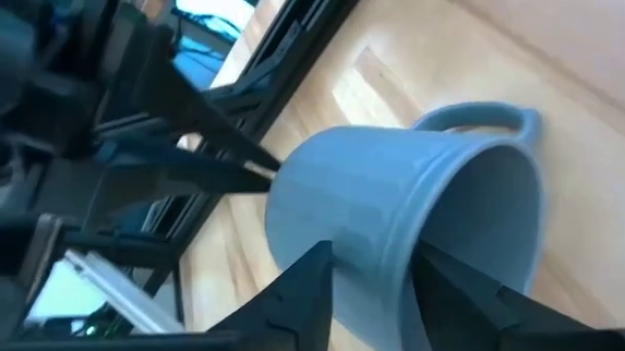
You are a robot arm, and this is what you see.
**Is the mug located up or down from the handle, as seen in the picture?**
Down

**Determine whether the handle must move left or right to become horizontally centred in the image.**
Left

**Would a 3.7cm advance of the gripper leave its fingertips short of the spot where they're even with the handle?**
Yes

